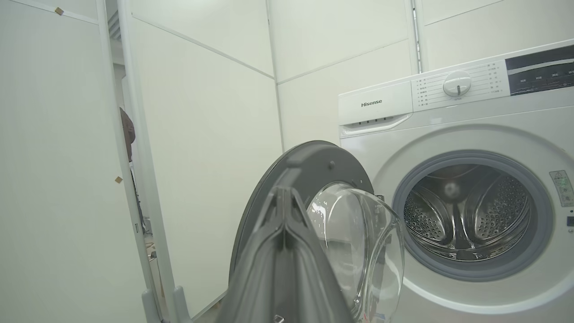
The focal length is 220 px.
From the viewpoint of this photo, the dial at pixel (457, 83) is 20.6 inches away.
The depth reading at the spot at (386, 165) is 23.3 inches.
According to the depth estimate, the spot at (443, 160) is 20.7 inches from the camera.
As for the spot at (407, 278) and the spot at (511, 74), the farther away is the spot at (407, 278).
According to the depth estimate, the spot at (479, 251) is 20.0 inches from the camera.
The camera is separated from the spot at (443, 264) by 21.1 inches.
